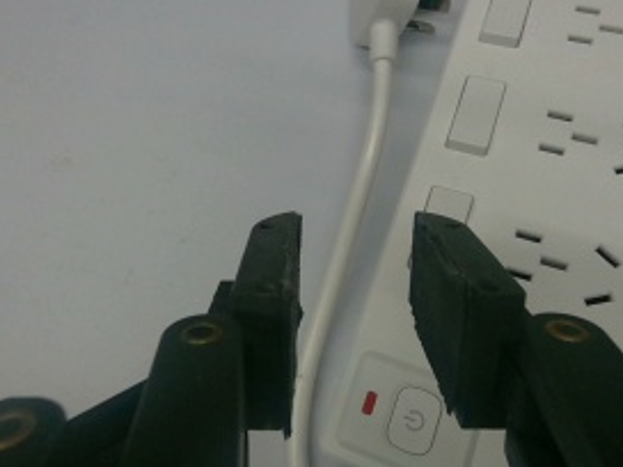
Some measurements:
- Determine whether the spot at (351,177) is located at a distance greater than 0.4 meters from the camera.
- No.
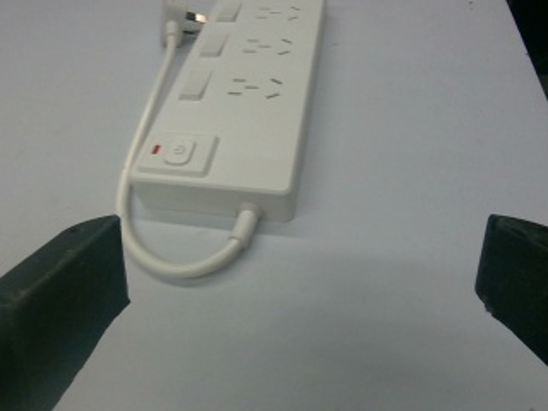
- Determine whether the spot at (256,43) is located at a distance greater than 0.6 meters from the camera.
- No.
